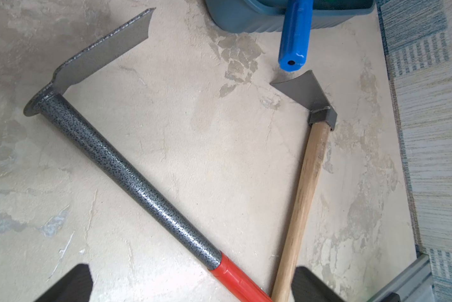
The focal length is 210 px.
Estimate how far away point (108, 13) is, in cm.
22.7
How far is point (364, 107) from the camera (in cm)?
46.3
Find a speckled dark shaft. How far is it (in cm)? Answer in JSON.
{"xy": [53, 106], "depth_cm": 17.0}
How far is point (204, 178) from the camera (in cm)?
26.0
